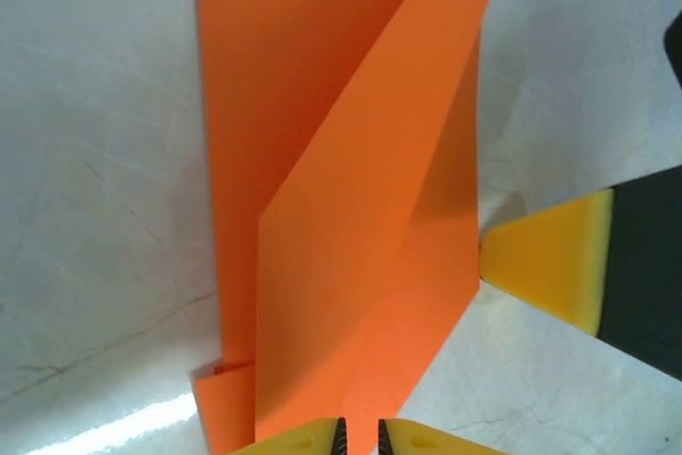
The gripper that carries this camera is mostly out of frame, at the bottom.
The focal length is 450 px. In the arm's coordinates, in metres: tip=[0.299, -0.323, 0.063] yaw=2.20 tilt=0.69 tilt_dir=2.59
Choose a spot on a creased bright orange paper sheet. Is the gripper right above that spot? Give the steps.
Creased bright orange paper sheet: at (340, 99)
Spot straight below the gripper: (276, 377)
Offset right in the image ≈ 0.023 m
Offset up in the image ≈ 0.075 m
Image right, in the arm's axes = (cos(yaw), sin(yaw)) = (cos(2.20), sin(2.20)) = (-0.589, 0.808)
Image up, in the arm's axes = (-sin(yaw), cos(yaw)) = (-0.808, -0.589)
Move = offset right · image right + offset up · image up = 0.023 · (-0.589, 0.808) + 0.075 · (-0.808, -0.589) = (-0.074, -0.026) m
Goal = tip + move = (0.299, -0.323) + (-0.074, -0.026) = (0.225, -0.349) m
Distance to move = √((-0.074)² + (-0.026)²) = 0.078 m
Lined up (within 0.02 m)? 0.078 ≥ 0.02, so no
